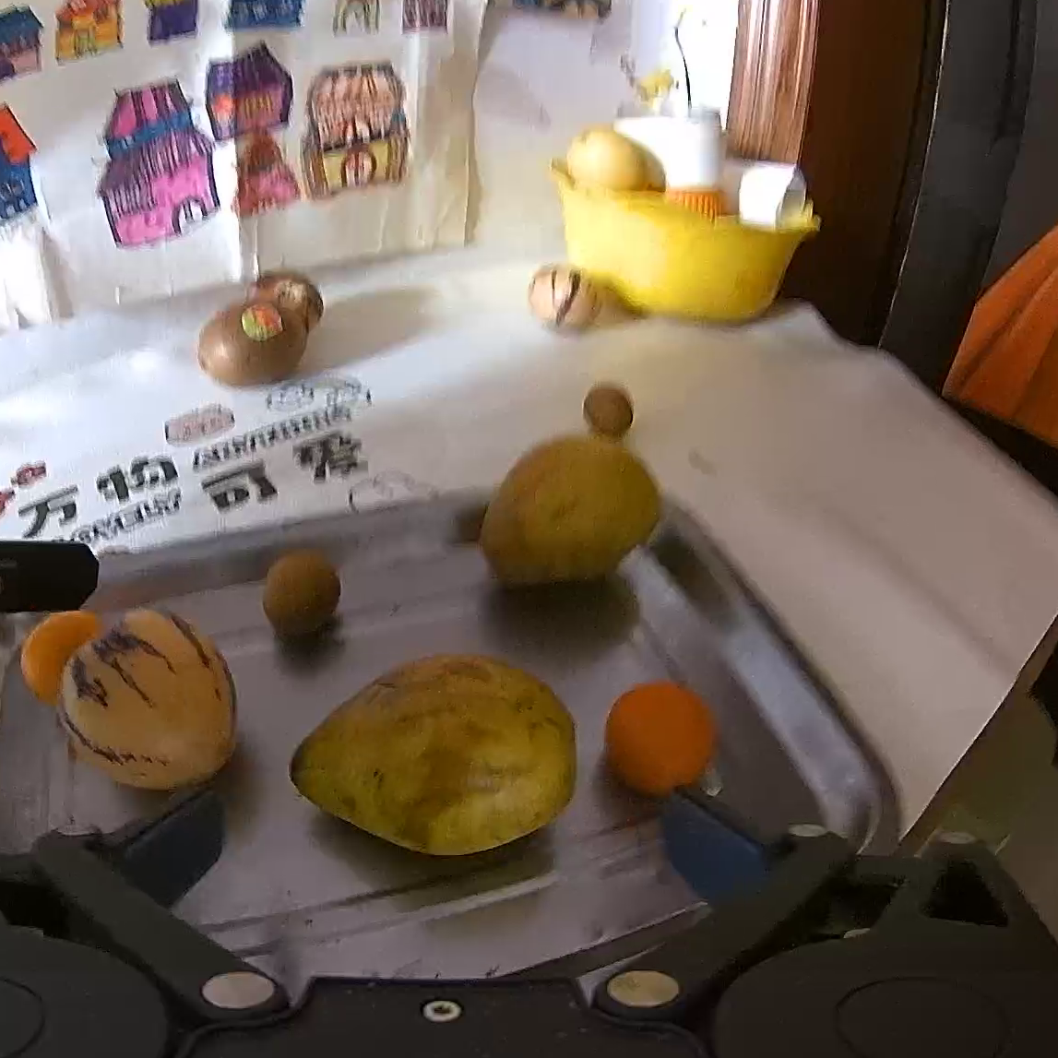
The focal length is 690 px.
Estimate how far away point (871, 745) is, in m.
0.19
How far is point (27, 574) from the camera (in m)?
0.15
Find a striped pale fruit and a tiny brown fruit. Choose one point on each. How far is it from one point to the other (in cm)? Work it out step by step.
Striped pale fruit: at (145, 707), depth ≈ 17.4 cm
Tiny brown fruit: at (303, 587), depth ≈ 23.8 cm
Difference in the image plane ≈ 4.8 cm
Depth difference = 23.8 - 17.4 = 6.4 cm
Straight-line distance = √(difference in the image plane² + depth difference²) = √(4.8² + 6.4²) = 8.0 cm
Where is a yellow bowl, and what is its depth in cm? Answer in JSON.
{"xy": [672, 262], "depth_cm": 40.2}
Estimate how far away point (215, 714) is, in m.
0.18
